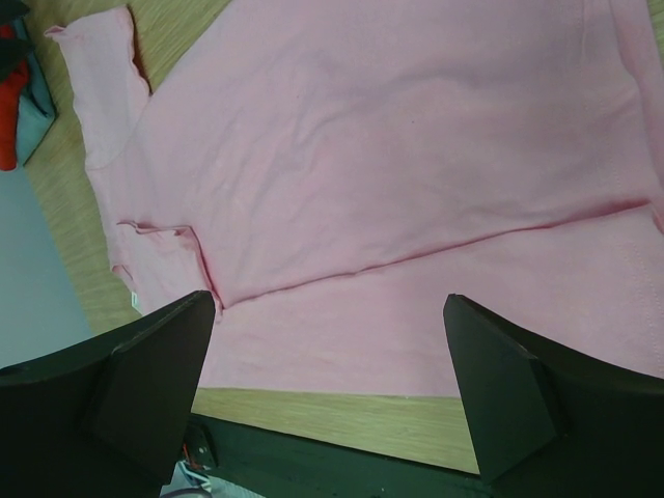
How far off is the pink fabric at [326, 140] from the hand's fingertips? 18.8 cm
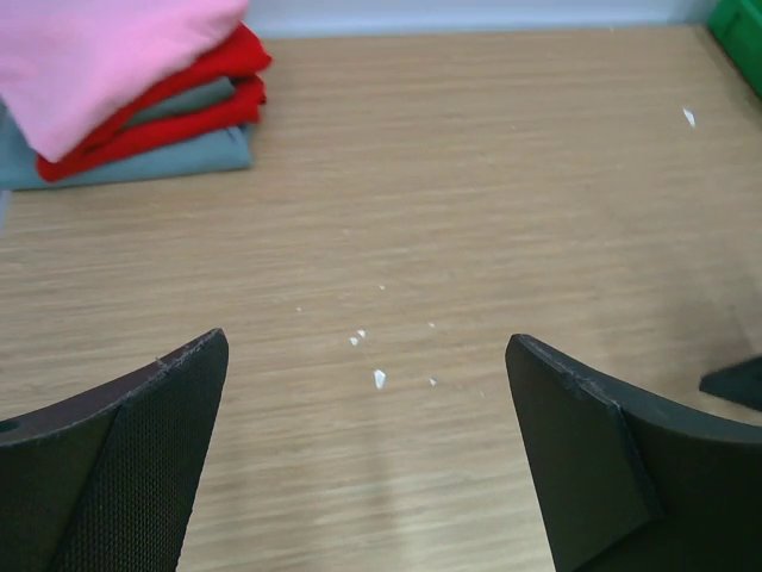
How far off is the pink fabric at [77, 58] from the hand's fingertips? 42.7 cm
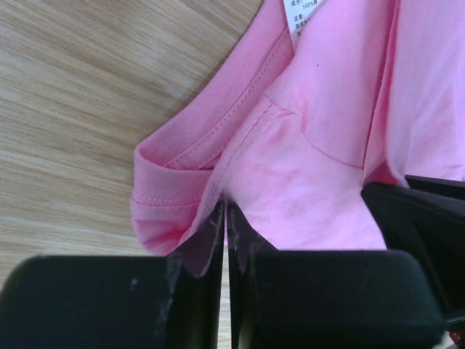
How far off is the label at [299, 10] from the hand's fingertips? 9.8 cm
